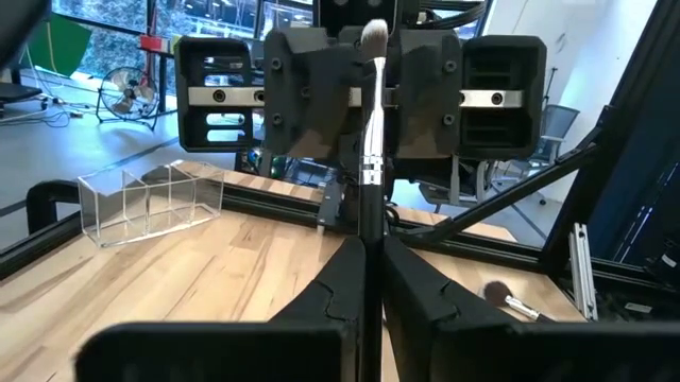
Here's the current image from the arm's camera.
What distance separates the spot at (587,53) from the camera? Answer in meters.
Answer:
Close to 3.430 m.
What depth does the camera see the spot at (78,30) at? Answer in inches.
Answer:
It's 143.9 in away.
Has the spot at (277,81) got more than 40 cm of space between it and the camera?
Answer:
No.
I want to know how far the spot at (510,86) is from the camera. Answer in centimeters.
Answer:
About 18.3 cm.
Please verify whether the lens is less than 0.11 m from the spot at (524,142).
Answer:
No.
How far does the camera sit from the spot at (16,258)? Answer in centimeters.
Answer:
I'd say 36.9 cm.
